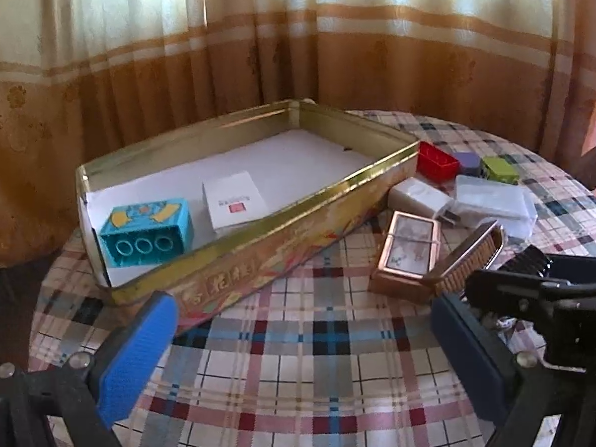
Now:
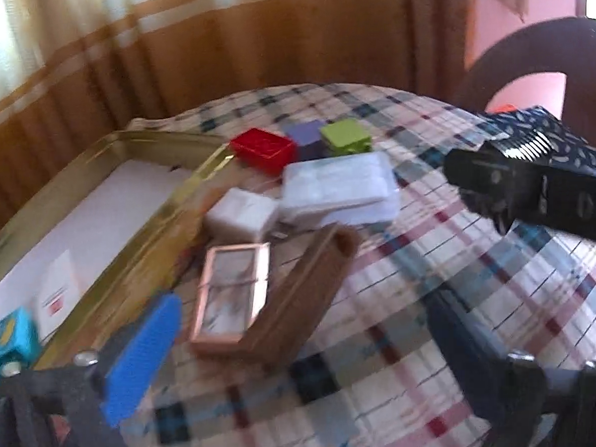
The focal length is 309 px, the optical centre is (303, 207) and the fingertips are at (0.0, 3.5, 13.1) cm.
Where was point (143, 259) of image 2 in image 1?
[344, 198]
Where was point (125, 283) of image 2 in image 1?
[327, 209]
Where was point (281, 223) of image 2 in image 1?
[450, 212]
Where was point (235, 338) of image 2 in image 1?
[419, 276]
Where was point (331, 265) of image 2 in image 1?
[488, 250]
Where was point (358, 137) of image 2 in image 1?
[511, 172]
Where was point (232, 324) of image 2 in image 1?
[416, 266]
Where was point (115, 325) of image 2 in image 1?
[301, 241]
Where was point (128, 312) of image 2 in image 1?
[314, 235]
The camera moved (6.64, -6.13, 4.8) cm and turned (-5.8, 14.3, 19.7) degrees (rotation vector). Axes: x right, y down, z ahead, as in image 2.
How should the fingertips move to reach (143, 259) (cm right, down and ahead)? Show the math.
Match in image 1: (344, 198)
Lens distortion: too large to triangulate
Estimated depth: about 16.7 cm
Right of the camera: about -9.6 cm
Down from the camera: about 3.1 cm
From the fingertips = (right, down, depth) - fingertips = (-9.6, 3.1, 16.7) - (0.0, 3.5, 13.1) = (-9.6, -0.4, 3.6) cm
Would closing now pinch that exact spot? no
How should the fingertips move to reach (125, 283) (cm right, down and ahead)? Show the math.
Match in image 1: (327, 209)
Lens distortion: too large to triangulate
Estimated depth: about 15.5 cm
Right of the camera: about -10.4 cm
Down from the camera: about 4.4 cm
From the fingertips = (right, down, depth) - fingertips = (-10.4, 4.4, 15.5) - (0.0, 3.5, 13.1) = (-10.4, 0.9, 2.4) cm
Would closing now pinch that exact spot? no
